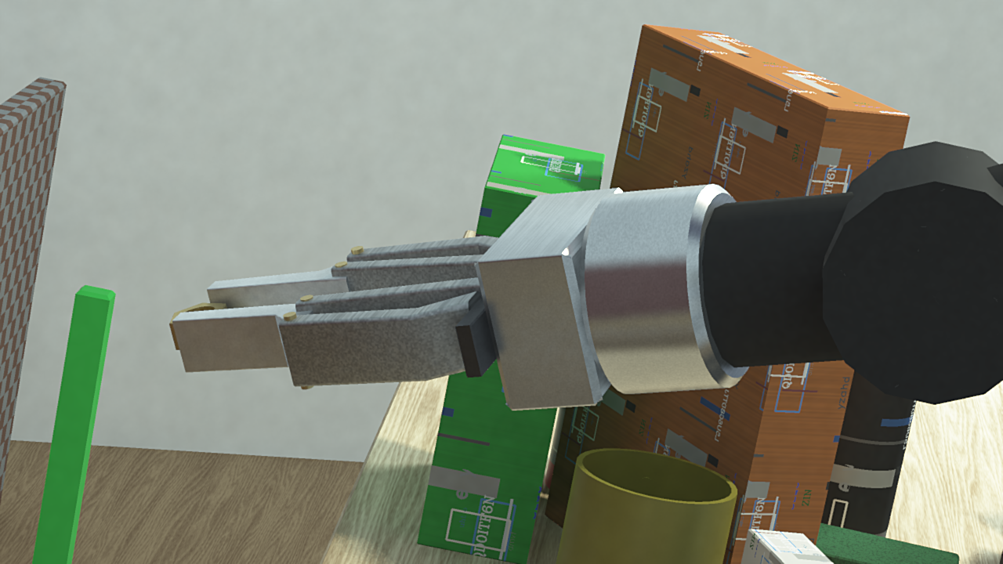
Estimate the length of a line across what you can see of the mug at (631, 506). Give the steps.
Real span ≈ 8.4 cm
Opposite edges: (567, 506), (734, 506)
Span in the image = 734 − 567 = 167 px
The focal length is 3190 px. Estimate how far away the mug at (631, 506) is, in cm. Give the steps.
Distance = focal length × real span / span in the image = 3190 × 8.4 / 167 = 160.5 cm
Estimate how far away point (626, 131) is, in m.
1.759
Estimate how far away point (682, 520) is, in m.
1.581
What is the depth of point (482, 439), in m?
1.707
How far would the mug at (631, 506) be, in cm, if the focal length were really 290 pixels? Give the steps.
Distance = focal length × real span / span in the image = 290 × 8.4 / 167 = 14.6 cm
